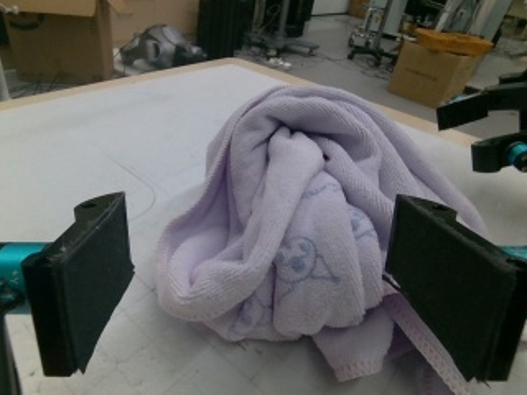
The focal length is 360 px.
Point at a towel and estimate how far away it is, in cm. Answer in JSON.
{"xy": [295, 223], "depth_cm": 15.9}
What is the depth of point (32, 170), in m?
0.28
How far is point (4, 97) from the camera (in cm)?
173.5
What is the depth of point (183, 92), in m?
0.46
